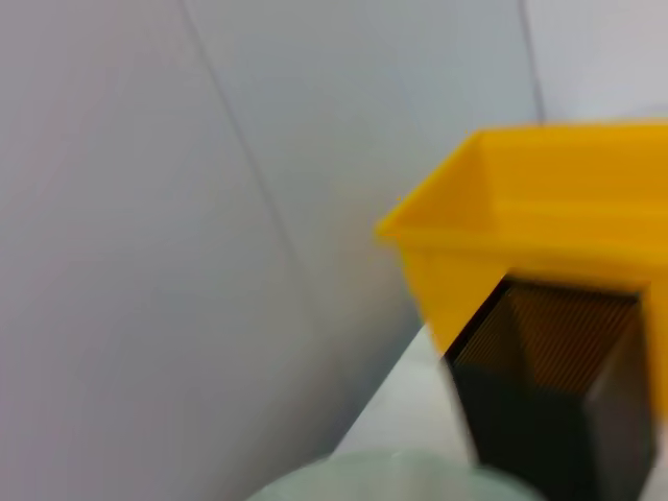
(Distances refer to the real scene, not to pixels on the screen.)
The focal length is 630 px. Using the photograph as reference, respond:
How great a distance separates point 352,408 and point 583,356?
8.82 inches

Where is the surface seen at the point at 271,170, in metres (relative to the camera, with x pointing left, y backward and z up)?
(0.038, -0.441, 0.058)

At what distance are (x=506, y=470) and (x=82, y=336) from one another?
0.237 metres

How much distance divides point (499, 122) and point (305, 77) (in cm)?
28.2

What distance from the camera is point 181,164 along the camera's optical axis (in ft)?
1.276

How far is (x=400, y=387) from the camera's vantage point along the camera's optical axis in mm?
465

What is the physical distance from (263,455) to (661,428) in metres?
0.257

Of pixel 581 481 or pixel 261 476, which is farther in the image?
pixel 261 476

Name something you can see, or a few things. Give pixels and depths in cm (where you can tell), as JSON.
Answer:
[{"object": "pen holder", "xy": [552, 385]}, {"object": "trash can", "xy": [522, 224], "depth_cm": 49.6}]

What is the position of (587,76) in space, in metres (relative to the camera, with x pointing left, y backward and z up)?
(-0.279, -0.688, 0.190)

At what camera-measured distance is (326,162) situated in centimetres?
47.9

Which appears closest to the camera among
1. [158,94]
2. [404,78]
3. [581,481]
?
[581,481]

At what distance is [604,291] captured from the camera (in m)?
0.311

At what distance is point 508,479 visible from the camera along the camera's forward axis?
33.0cm

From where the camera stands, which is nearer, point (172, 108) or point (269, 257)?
point (172, 108)

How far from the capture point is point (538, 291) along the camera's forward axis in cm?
33.7

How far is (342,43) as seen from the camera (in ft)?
1.586

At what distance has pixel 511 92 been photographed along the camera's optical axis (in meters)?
0.679
